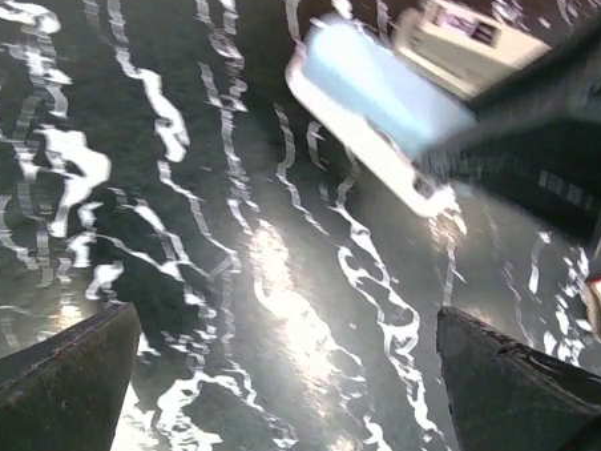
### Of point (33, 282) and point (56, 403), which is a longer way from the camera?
point (33, 282)

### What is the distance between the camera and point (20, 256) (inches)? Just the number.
10.4

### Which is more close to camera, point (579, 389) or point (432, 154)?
point (579, 389)

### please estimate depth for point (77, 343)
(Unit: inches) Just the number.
4.3

